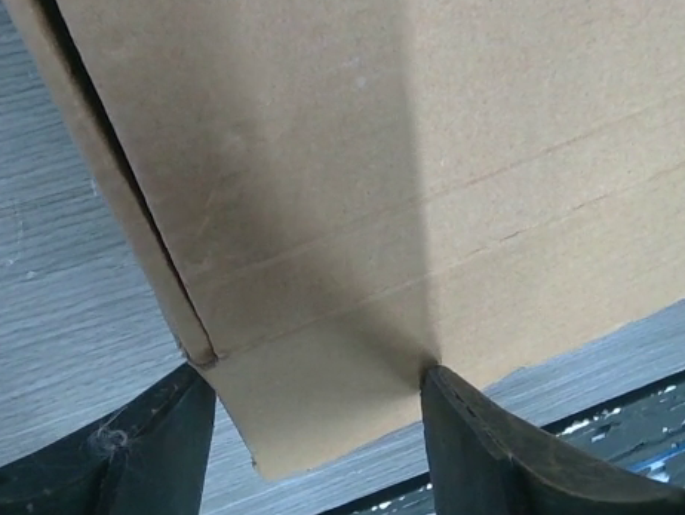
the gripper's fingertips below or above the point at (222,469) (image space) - Above
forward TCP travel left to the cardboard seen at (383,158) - 12 millimeters
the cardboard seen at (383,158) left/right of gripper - Right
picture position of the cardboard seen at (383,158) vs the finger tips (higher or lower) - Higher
